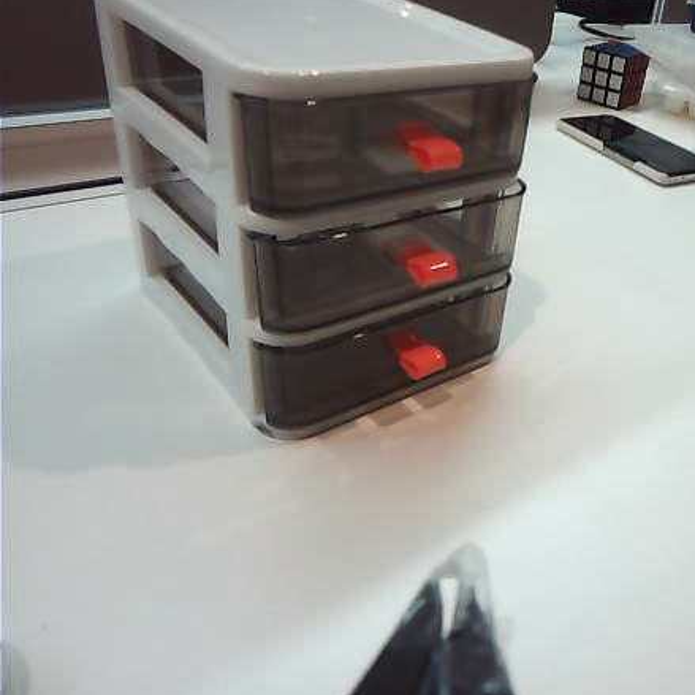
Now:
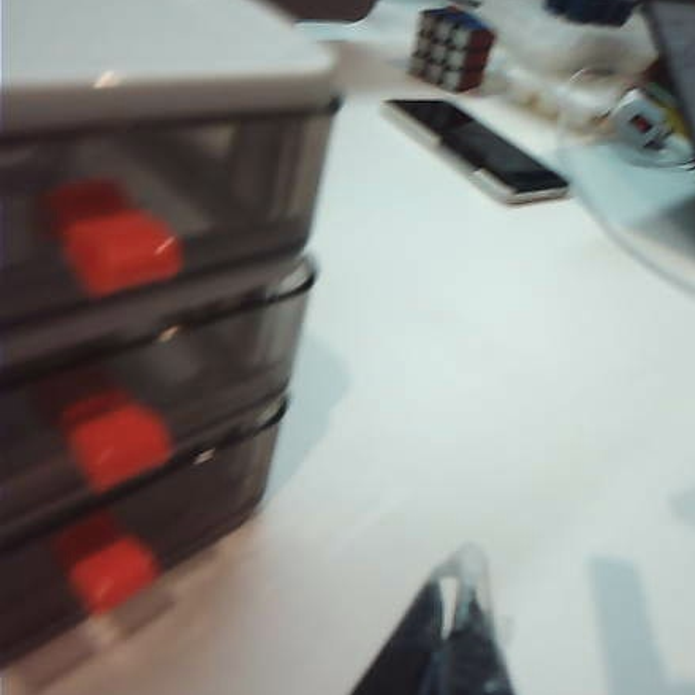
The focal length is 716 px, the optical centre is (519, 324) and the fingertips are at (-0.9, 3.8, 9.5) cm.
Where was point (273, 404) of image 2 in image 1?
[503, 276]
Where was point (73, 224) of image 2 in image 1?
[410, 141]
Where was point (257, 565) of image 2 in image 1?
[496, 385]
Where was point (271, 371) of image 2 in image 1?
[500, 257]
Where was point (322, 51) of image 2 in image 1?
[527, 49]
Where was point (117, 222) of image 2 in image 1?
[432, 138]
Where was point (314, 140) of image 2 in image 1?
[522, 103]
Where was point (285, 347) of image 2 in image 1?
[509, 238]
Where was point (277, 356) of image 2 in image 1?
[503, 250]
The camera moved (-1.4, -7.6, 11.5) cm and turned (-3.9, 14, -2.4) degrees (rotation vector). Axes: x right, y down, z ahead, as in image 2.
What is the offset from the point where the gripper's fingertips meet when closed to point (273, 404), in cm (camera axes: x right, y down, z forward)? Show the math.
Same point in image 1: (503, 276)
Lens distortion: small
Corrected for the turn = (503, 276) rotated by (3.9, -14, 2.4) degrees = (326, 219)
Shift in y = 219 - 404 = -185 px
Pixels from centre = 219 - 324 = -105 px
Depth = (focal length * move down - pixels from centre * move ahead) / shift = (716 * (-7.6) - (-105) * 11.5) / (-185) = (-5441.6 - (-1207.5)) / (-185) = -4234.1 / (-185) = 22.9 cm
Right of the camera = (x - centre x) * depth / focal length = (273 - 519) * 22.9 / 716 = -7.9 cm
Down from the camera = (y - centre y) * depth / focal length = (404 - 324) * 22.9 / 716 = 2.6 cm
From the fingertips = (right, down, depth) - fingertips = (-7.9, 2.6, 22.9) - (-0.9, 3.8, 9.5) = (-7.0, -1.2, 13.4) cm
Between the fingers? no
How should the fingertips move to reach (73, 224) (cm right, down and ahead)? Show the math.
Same point in image 1: (410, 141)
Lens distortion: small
Corrected for the turn = (410, 141) rotated by (3.9, -14, 2.4) degrees = (225, 64)
Shift in y = 64 - 224 = -160 px
Pixels from centre = 64 - 324 = -260 px
Depth = (focal length * move down - pixels from centre * move ahead) / shift = (716 * (-7.6) - (-260) * 11.5) / (-160) = (-5441.6 - (-2990)) / (-160) = -2451.6 / (-160) = 15.3 cm
Right of the camera = (x - centre x) * depth / focal length = (73 - 519) * 15.3 / 716 = -9.5 cm
Down from the camera = (y - centre y) * depth / focal length = (224 - 324) * 15.3 / 716 = -2.1 cm
From the fingertips = (right, down, depth) - fingertips = (-9.5, -2.1, 15.3) - (-0.9, 3.8, 9.5) = (-8.6, -5.9, 5.8) cm
Between the fingers? no
